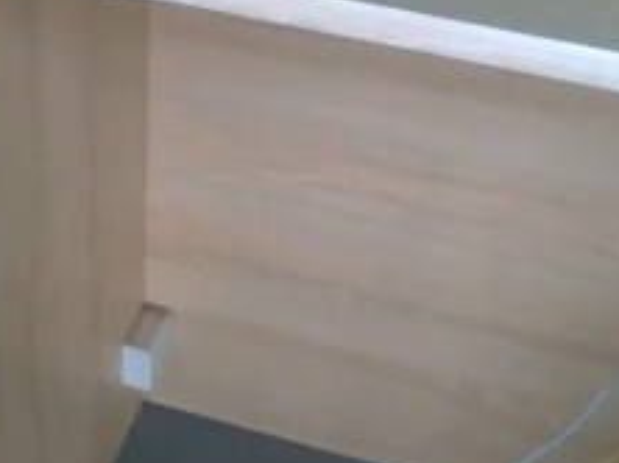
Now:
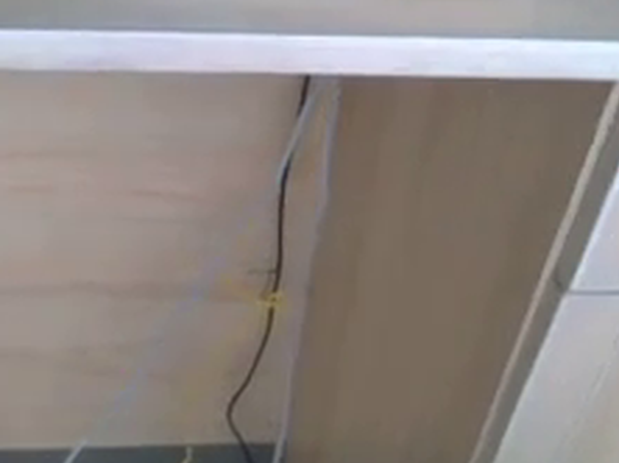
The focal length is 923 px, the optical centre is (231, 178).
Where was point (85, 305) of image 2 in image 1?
[501, 346]
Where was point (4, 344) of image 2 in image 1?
[406, 363]
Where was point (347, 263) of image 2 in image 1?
out of view
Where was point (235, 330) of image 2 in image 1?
out of view
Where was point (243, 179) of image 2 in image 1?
out of view
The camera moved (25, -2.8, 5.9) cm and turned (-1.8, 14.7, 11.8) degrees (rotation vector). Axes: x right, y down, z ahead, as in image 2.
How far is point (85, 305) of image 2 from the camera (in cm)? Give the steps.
Match in image 1: (501, 346)
Lens distortion: small
Without the rotation = (501, 346) rotated by (1.8, -14.7, -11.8) degrees = (282, 277)
Parallax in x = 282 - 85 = 197 px
Pixels from centre = 282 - 231 = 51 px
Depth = (focal length * move right - pixels from centre * move ahead) / parallax = (923 * 25 - 51 * 5.9) / 197 = (23075 - 300.9) / 197 = 22774.1 / 197 = 115.6 cm
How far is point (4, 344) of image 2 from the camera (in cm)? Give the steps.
Match in image 1: (406, 363)
Lens distortion: small
Without the rotation = (406, 363) rotated by (1.8, -14.7, -11.8) degrees = (199, 315)
Parallax in x = 199 - 4 = 195 px
Pixels from centre = 199 - 231 = -32 px
Depth = (focal length * move right - pixels from centre * move ahead) / parallax = (923 * 25 - (-32) * 5.9) / 195 = (23075 - (-188.8)) / 195 = 23263.8 / 195 = 119.3 cm
